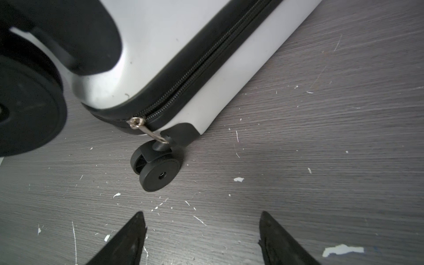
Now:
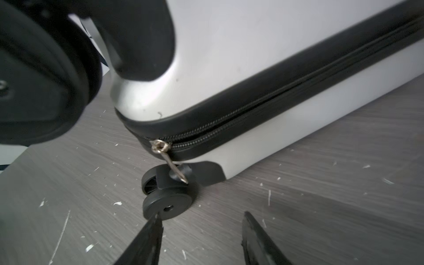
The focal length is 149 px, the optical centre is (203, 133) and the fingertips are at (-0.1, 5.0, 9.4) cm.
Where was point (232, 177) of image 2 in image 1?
[205, 132]
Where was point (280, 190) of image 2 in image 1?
[243, 128]
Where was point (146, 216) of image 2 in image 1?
[146, 189]
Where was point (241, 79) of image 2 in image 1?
[181, 47]
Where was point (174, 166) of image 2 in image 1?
[154, 134]
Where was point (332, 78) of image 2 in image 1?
[251, 25]
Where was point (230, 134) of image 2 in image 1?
[188, 94]
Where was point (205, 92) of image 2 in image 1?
[156, 65]
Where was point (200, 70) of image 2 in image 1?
[144, 48]
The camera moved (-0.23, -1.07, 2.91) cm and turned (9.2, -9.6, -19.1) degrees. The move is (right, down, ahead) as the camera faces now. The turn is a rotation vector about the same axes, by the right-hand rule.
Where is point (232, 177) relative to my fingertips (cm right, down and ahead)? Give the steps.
Match in image 1: (205, 132)
Lens distortion: small, but non-square pixels can throw off triangulation
Depth ≈ 19.6 cm
Right of the camera ≈ 3.8 cm
Down from the camera ≈ 5.5 cm
From the fingertips = (right, down, depth) − fingertips = (3.8, 5.5, 19.6) − (-0.1, 5.0, 9.4) = (3.9, 0.5, 10.2) cm
If I closed now, would that point be between the fingertips? no
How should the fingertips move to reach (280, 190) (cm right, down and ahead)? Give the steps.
Match in image 1: (243, 128)
Lens distortion: small, but non-square pixels can throw off triangulation
Depth ≈ 16.8 cm
Right of the camera ≈ 8.7 cm
Down from the camera ≈ 6.1 cm
From the fingertips = (right, down, depth) − fingertips = (8.7, 6.1, 16.8) − (-0.1, 5.0, 9.4) = (8.8, 1.1, 7.4) cm
If I closed now, would that point be between the fingertips? no
